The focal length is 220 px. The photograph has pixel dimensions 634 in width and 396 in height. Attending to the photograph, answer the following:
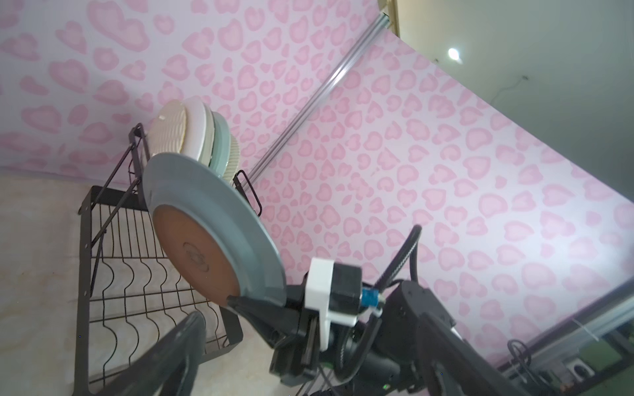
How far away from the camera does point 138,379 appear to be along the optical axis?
0.061 meters

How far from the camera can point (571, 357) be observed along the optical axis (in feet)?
1.753

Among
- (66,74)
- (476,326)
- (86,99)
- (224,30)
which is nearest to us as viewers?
(66,74)

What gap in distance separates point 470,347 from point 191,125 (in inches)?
16.80

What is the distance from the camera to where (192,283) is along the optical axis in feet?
0.956

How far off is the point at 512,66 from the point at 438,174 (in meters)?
1.883

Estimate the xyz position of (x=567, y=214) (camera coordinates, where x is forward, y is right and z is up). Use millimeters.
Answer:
(596, 700, -40)

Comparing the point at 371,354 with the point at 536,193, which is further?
the point at 536,193

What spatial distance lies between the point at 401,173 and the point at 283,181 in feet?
1.600

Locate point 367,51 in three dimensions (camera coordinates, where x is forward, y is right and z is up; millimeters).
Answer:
(871, 232, 538)

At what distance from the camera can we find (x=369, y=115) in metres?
0.850

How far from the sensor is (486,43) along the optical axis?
1.809 m

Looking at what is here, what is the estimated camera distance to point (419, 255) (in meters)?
0.740

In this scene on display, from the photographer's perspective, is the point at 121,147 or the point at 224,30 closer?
the point at 224,30

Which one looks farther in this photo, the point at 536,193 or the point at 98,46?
the point at 536,193

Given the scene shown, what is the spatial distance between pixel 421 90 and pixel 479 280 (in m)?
0.610

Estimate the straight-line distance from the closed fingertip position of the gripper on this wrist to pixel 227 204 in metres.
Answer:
0.135

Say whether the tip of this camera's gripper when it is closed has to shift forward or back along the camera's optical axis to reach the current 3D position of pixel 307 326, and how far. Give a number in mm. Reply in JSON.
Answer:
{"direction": "forward", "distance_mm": 132}

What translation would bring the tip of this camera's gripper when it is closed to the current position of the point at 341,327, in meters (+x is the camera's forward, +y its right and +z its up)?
(0.140, 0.036, -0.077)

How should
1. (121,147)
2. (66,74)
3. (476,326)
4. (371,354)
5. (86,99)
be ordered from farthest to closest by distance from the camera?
1. (476,326)
2. (121,147)
3. (86,99)
4. (66,74)
5. (371,354)

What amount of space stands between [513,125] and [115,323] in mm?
1107

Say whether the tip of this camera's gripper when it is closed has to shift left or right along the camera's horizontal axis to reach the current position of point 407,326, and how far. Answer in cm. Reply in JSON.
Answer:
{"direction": "right", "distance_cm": 9.7}

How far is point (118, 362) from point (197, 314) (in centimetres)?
48.4

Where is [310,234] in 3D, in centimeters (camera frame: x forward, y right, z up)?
(91.5, 0.8, -14.2)

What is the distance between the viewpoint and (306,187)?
3.092 ft

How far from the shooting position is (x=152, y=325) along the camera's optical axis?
18.57 inches

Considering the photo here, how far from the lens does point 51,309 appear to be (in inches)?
14.95
